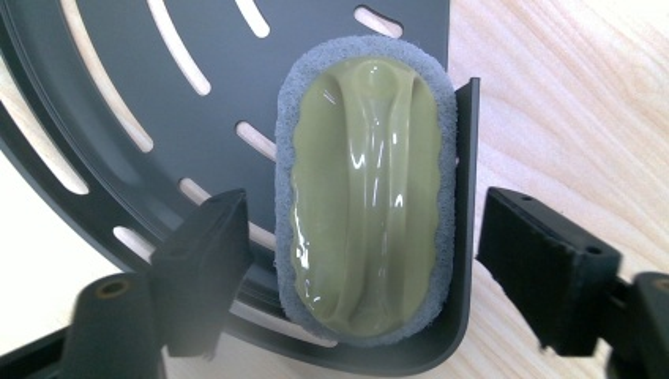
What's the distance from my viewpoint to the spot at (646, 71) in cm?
17.1 cm
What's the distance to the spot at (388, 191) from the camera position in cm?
12.4 cm
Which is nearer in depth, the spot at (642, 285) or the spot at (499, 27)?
the spot at (642, 285)
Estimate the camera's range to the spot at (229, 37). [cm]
16.6 cm
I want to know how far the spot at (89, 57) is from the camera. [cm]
16.6 cm
